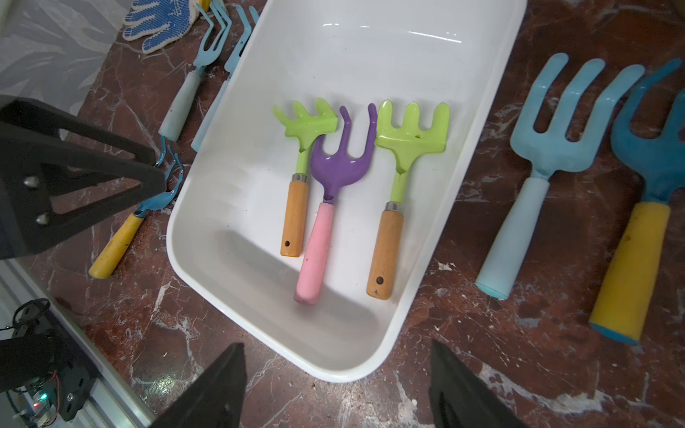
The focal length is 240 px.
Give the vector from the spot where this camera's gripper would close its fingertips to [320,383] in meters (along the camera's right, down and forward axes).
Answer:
(-0.015, 0.113, 0.155)

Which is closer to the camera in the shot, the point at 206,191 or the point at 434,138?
the point at 434,138

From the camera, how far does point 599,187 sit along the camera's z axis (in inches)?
8.31

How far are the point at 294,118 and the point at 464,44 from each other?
0.673 feet

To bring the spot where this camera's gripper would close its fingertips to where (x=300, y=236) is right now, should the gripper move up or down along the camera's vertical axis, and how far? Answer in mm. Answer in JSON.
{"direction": "up", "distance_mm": 29}

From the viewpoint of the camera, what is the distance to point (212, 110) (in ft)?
1.101

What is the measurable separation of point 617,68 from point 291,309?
380 mm

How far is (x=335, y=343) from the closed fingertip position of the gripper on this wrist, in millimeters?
138

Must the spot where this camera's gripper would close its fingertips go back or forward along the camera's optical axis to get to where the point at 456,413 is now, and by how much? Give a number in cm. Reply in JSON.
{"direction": "back", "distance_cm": 2.0}

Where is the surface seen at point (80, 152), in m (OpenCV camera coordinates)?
(-0.149, -0.035, 0.141)

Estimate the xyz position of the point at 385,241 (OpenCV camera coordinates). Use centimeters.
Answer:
(4.9, 2.4, 23.1)

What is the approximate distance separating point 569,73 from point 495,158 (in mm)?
103

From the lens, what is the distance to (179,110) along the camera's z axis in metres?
0.360

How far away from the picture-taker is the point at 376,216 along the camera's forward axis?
0.851 ft

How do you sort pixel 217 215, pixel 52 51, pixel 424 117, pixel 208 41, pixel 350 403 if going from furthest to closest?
pixel 52 51, pixel 208 41, pixel 217 215, pixel 424 117, pixel 350 403

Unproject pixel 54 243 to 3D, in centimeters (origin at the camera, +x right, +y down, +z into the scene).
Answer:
(-16.8, 1.5, 14.4)

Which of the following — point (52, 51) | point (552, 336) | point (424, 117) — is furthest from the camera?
point (52, 51)

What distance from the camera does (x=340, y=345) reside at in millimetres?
217

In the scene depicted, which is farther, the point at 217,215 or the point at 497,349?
the point at 217,215

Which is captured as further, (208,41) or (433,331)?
(208,41)

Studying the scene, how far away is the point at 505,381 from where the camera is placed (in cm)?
20.6

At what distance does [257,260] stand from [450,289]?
21.4 cm

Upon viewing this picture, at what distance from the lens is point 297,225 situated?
0.266m

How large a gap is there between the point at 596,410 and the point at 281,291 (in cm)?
28.4

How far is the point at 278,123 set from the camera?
0.316m

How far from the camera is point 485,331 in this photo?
0.217 metres

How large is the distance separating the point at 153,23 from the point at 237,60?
233mm
